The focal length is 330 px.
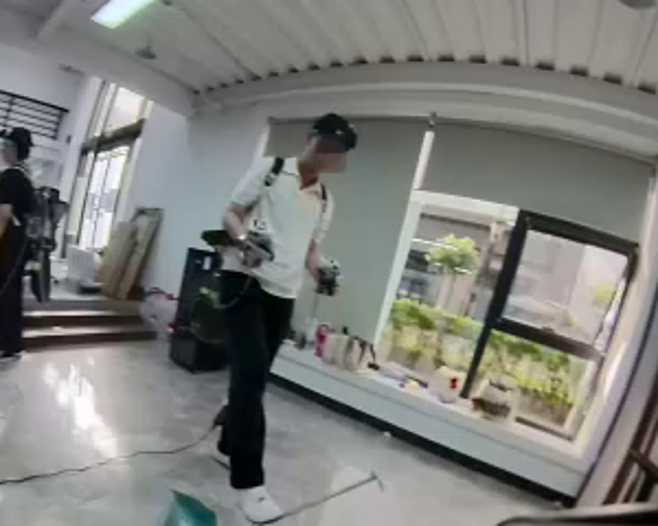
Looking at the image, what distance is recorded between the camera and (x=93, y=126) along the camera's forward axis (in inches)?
107.33

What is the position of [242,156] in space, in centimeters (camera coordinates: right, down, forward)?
(-61.3, -78.3, 244.6)

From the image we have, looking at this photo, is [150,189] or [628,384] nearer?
[628,384]

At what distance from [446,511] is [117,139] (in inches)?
144.02

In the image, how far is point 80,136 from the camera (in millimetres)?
2634

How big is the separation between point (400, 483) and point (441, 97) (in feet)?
7.067

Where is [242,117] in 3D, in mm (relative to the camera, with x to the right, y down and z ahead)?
(-642, -1127, 2550)

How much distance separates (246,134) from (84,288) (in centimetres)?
172.8

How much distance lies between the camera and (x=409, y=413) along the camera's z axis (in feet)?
5.522

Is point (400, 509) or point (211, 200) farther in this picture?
point (211, 200)

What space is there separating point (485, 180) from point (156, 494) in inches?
89.09

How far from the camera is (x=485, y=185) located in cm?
191.9

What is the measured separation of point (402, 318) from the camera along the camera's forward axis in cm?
202.8

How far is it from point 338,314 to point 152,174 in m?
2.046

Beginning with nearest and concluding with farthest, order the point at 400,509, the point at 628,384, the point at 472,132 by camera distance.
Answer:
1. the point at 400,509
2. the point at 628,384
3. the point at 472,132

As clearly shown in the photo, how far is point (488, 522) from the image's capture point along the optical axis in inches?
41.06

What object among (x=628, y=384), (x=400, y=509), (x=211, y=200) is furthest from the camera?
(x=211, y=200)

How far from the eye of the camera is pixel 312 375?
199.7cm

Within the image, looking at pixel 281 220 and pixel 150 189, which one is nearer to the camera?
pixel 281 220

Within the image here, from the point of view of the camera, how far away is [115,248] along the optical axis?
2.520 meters

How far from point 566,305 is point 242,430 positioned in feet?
5.941

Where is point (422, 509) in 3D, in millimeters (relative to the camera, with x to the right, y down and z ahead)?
(402, 1006, 1088)

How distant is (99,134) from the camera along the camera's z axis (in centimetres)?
275.4
